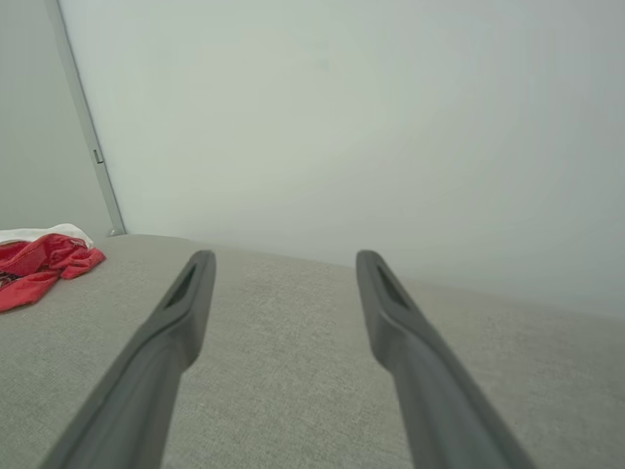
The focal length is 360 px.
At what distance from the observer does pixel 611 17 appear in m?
0.41

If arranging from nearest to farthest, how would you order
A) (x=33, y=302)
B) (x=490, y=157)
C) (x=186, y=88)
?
(x=33, y=302) → (x=490, y=157) → (x=186, y=88)

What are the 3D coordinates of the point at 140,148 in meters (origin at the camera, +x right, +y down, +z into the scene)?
(-0.419, -0.211, 0.831)

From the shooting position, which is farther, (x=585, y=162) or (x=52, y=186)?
(x=52, y=186)

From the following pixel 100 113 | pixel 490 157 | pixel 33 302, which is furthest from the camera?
pixel 100 113

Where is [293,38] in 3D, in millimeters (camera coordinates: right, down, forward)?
(-31, -318, 576)

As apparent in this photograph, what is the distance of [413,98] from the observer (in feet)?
1.75

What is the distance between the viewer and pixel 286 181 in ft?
2.23

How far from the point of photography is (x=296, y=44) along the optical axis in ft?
1.90

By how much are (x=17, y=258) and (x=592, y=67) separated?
2.430 feet

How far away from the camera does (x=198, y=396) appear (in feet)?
0.87

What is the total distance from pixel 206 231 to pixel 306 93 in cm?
40.6

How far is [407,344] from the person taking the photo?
7.8 centimetres

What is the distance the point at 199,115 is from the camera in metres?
0.72

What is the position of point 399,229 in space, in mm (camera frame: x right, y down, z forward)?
(145, -9, 614)

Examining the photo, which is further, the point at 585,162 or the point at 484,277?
the point at 484,277

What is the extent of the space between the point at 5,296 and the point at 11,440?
9.15 inches

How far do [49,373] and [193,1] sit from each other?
64.4 cm

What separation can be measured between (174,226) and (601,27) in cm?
85.2

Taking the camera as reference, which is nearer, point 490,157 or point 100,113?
point 490,157

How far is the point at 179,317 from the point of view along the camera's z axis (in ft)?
0.26

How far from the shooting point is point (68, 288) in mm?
436

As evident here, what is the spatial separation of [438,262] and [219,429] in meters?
0.46
